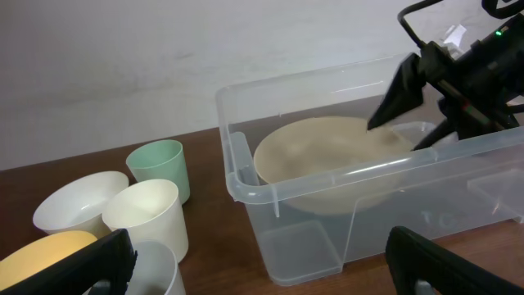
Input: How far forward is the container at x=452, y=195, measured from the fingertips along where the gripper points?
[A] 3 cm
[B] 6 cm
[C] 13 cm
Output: C
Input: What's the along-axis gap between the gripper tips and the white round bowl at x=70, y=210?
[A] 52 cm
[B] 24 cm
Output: B
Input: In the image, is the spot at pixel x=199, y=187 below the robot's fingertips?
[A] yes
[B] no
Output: B
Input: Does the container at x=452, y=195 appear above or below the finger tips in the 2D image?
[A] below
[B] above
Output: B
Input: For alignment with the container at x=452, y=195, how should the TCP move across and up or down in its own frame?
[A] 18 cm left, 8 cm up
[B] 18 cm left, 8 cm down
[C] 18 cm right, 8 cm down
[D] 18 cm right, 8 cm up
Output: C
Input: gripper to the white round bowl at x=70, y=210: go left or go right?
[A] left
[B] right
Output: A
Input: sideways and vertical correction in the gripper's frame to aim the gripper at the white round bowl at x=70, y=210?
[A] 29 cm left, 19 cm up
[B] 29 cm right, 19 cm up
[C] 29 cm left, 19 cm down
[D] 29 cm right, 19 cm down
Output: C
